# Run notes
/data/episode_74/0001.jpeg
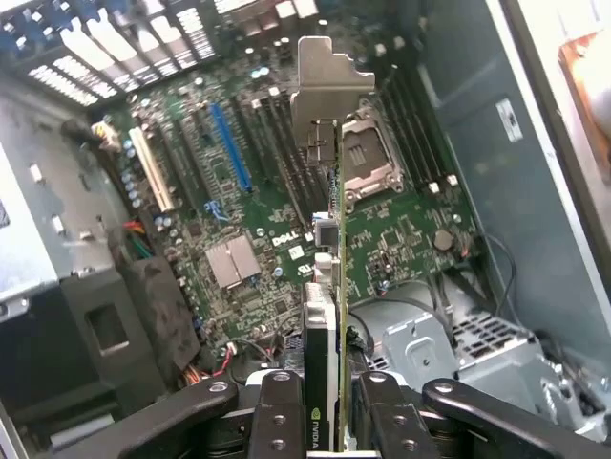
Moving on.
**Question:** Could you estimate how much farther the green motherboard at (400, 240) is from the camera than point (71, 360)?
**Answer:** 6.0 inches.

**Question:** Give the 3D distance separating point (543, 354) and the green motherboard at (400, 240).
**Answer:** 6.3 inches.

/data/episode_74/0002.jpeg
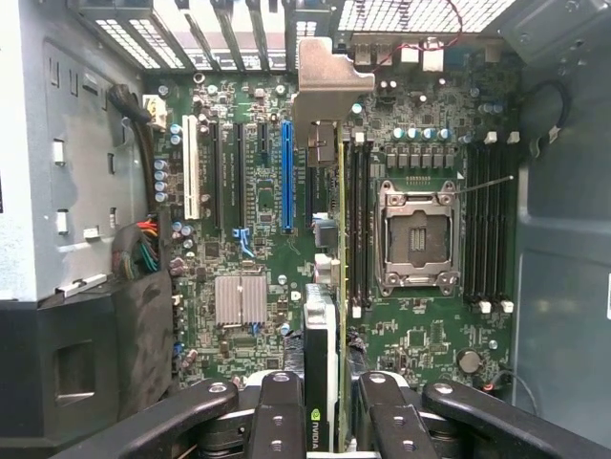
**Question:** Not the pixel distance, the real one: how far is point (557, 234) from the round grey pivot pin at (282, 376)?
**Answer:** 10.8 inches.

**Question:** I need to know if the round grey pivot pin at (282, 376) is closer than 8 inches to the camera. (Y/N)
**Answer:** Y.

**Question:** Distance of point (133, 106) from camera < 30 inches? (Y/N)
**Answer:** Y.

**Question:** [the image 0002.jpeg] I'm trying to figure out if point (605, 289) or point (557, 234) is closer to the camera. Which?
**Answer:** Point (605, 289).

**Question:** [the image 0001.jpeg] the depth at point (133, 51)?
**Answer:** 12.3 inches.

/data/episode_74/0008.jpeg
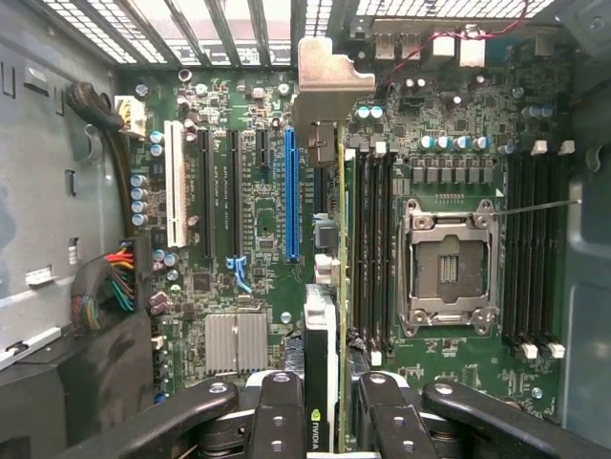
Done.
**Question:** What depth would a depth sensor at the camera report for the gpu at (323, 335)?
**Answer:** 4.9 inches.

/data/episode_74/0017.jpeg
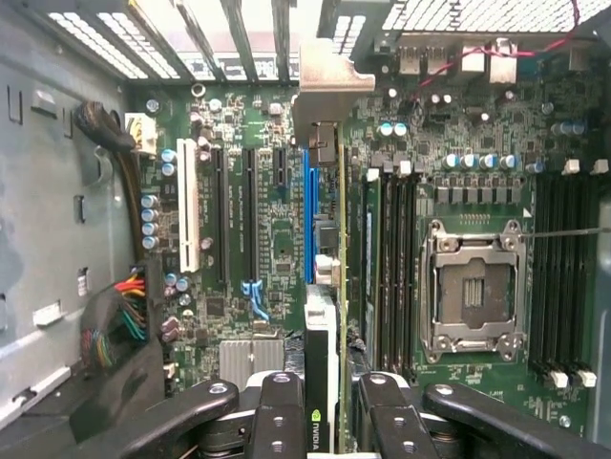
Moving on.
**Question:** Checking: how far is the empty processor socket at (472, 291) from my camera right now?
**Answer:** 10.5 inches.

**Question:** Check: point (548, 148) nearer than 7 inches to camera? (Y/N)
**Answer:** N.

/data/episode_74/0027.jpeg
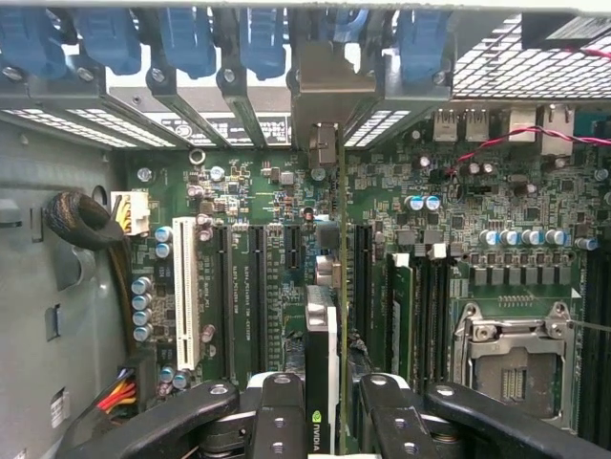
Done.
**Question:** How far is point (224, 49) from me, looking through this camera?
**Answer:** 4.1 inches.

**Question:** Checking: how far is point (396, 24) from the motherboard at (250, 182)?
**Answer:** 5.2 inches.

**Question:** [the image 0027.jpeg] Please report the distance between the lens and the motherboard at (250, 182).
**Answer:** 8.6 inches.

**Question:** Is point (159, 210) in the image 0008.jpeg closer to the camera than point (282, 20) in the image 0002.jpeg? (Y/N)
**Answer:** N.

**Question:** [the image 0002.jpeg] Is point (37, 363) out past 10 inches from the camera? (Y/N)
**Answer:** N.

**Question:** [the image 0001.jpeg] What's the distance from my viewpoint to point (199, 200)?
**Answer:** 15.0 inches.

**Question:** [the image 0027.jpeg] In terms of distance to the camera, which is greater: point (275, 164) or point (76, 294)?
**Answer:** Point (275, 164).

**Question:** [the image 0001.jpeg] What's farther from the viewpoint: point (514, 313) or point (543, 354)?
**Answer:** Point (514, 313).

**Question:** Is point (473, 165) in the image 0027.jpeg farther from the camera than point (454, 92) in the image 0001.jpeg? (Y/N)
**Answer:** N.

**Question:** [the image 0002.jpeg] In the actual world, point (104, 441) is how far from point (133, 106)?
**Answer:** 9.6 inches.

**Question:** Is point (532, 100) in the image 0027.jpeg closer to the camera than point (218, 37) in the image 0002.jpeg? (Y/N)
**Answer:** Y.

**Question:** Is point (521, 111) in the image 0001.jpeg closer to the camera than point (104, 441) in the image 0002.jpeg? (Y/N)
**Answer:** N.

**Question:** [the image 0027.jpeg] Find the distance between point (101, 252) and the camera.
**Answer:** 8.1 inches.

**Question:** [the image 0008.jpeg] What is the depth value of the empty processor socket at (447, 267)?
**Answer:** 11.0 inches.

